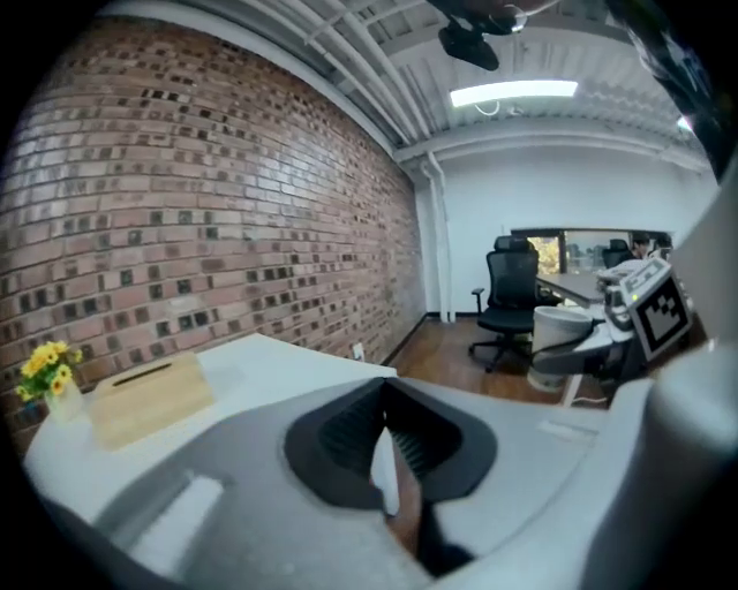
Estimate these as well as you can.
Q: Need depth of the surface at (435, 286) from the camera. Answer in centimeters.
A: 260.7cm
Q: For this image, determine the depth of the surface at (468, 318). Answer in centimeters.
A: 241.1cm
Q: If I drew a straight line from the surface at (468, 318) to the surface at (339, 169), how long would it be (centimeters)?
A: 246.5cm
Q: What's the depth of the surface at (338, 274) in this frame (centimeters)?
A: 101.6cm
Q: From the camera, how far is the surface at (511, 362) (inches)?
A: 47.8in
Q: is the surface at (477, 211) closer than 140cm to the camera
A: no
